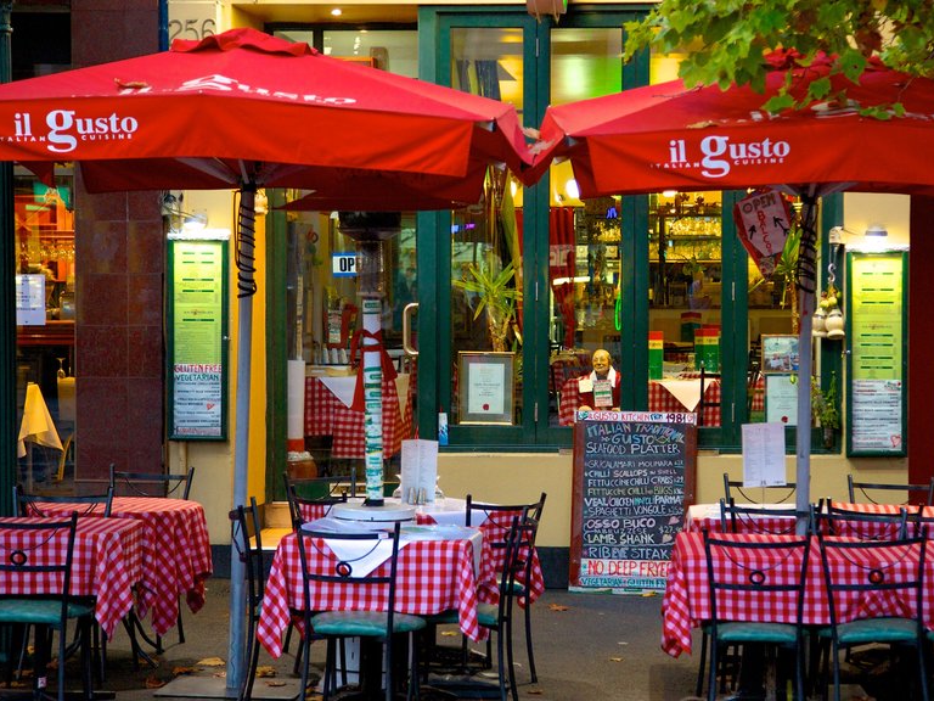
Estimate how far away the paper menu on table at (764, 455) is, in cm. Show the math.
Edge pixels: (763, 422), (763, 487)
Real span ~ 36.3 cm
Span in pixels = 487 - 422 = 65 px
Focal length ~ 1340 px
Depth = focal length * real span / span in pixels = 1340 * 36.3 / 65 = 748.3 cm
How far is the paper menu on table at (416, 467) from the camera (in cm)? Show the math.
Edge pixels: (419, 438), (418, 504)
Real span ~ 37.9 cm
Span in pixels = sqrt((419 - 418)**2 + (504 - 438)**2) = 66 px
Depth = focal length * real span / span in pixels = 1340 * 37.9 / 66 = 769.5 cm
